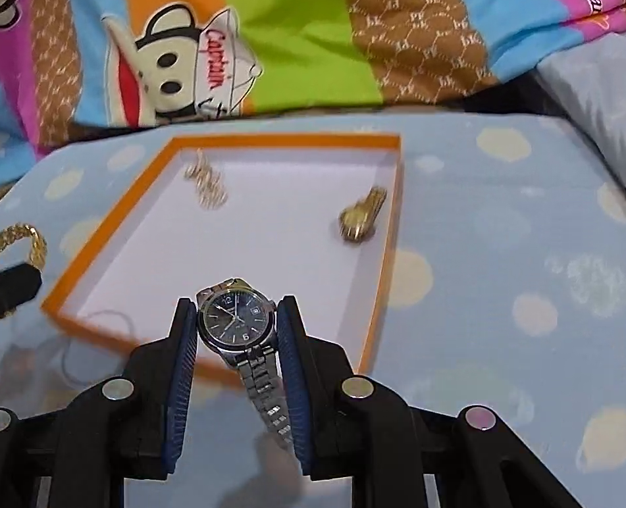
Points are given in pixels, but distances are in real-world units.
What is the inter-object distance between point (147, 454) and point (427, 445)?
50mm

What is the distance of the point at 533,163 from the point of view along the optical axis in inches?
11.75

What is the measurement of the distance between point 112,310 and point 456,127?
1.074 ft

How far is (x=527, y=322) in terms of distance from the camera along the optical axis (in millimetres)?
211

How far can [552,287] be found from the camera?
0.728 ft

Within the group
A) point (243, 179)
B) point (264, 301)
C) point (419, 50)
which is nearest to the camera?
point (264, 301)

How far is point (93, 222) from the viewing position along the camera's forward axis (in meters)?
0.33

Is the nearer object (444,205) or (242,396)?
(242,396)

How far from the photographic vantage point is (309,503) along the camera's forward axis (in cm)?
16.6

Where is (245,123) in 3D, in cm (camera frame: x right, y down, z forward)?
(-7.0, -13.8, 41.1)

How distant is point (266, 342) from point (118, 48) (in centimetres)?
50.3

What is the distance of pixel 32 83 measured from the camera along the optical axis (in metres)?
0.50

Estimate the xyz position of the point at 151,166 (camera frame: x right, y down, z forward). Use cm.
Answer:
(-13.8, -7.5, 32.7)

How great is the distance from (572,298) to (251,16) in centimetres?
44.6

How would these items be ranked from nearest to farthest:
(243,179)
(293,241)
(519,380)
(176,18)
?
(519,380)
(293,241)
(243,179)
(176,18)

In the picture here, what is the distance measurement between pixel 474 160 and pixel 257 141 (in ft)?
0.61

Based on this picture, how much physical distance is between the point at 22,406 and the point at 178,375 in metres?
0.22

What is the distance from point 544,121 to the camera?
1.108ft

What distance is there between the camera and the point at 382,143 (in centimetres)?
31.0

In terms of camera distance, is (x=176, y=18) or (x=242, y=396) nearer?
(x=242, y=396)

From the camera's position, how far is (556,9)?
1.179 ft

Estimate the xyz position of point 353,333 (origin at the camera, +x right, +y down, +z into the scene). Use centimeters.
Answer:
(2.4, 4.5, 22.8)

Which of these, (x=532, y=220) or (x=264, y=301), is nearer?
(x=264, y=301)
